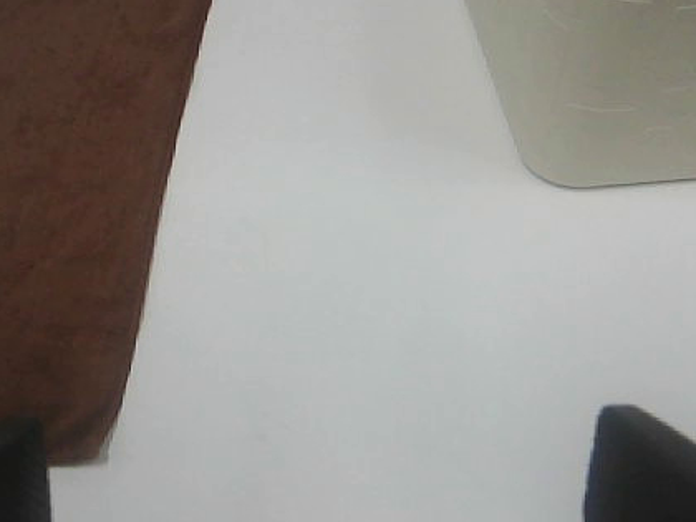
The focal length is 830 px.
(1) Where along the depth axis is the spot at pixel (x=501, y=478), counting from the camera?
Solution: Roughly 31.4 cm from the viewpoint.
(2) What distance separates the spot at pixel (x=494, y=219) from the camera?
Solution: The spot at pixel (x=494, y=219) sits about 40.0 cm away.
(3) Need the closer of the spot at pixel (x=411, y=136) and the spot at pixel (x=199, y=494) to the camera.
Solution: The spot at pixel (x=199, y=494), it seems.
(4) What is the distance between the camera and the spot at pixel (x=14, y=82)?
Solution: 43.5 cm, roughly.
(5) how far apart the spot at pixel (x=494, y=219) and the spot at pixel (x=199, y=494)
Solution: My estimate is 19.0 cm.
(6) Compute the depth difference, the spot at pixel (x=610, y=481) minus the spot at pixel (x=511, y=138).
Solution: -32.6 cm.
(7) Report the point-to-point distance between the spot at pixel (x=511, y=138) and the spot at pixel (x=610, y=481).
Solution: Straight line: 34.3 cm.
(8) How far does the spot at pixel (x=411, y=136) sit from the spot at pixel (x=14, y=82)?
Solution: It comes to 21.3 cm.
